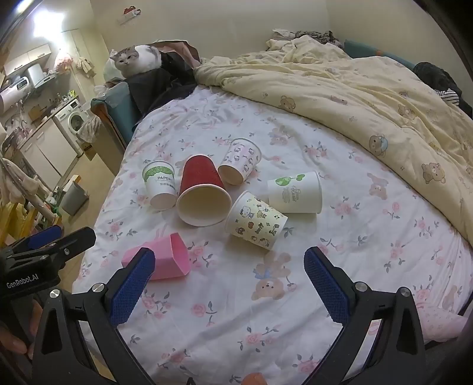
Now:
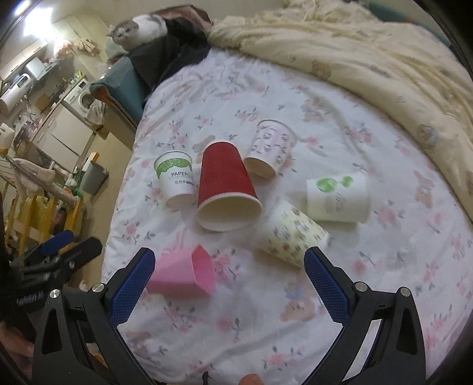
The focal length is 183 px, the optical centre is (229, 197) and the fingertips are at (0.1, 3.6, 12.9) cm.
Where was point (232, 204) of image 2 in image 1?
[207, 201]
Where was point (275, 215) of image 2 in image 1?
[241, 201]
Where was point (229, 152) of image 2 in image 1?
[206, 162]
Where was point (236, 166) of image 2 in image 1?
[211, 171]
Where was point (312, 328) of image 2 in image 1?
[283, 305]
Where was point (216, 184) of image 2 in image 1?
[194, 181]
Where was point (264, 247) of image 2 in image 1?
[233, 230]
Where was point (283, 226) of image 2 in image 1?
[248, 207]
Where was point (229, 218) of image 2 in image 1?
[205, 214]
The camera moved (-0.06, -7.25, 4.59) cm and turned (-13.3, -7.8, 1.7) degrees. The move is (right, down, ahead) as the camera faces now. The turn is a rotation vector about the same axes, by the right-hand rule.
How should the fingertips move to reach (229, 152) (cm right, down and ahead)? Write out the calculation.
Same point in image 1: (206, 162)
Lens distortion: small
Corrected for the turn = (206, 162) rotated by (13.3, 7.8, -1.7) degrees = (229, 116)
Parallax in y = 116 - 152 = -36 px
Pixels from centre = 116 - 197 = -81 px
Depth = (focal length * move down - pixels from centre * move ahead) / parallax = (183 * (-7.25) - (-81) * 4.59) / (-36) = (-1326.75 - (-371.79)) / (-36) = -954.96 / (-36) = 26.5 cm
Right of the camera = (x - centre x) * depth / focal length = (229 - 229) * 26.5 / 183 = 0.0 cm
Down from the camera = (y - centre y) * depth / focal length = (152 - 197) * 26.5 / 183 = -6.5 cm
From the fingertips = (right, down, depth) - fingertips = (0.0, -6.5, 26.5) - (0.1, 3.6, 12.9) = (-0.1, -10.1, 13.6) cm
Between the fingers? no
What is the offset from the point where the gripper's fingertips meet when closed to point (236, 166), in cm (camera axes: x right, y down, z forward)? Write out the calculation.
Same point in image 1: (211, 171)
Lens distortion: small
Corrected for the turn = (211, 171) rotated by (13.3, 7.8, -1.7) degrees = (234, 126)
Parallax in y = 126 - 166 = -40 px
Pixels from centre = 126 - 197 = -71 px
Depth = (focal length * move down - pixels from centre * move ahead) / parallax = (183 * (-7.25) - (-71) * 4.59) / (-40) = (-1326.75 - (-325.89)) / (-40) = -1000.86 / (-40) = 25.0 cm
Right of the camera = (x - centre x) * depth / focal length = (236 - 229) * 25.0 / 183 = 1.0 cm
Down from the camera = (y - centre y) * depth / focal length = (166 - 197) * 25.0 / 183 = -4.2 cm
From the fingertips = (right, down, depth) - fingertips = (1.0, -4.2, 25.0) - (0.1, 3.6, 12.9) = (0.9, -7.8, 12.1) cm
Between the fingers? no
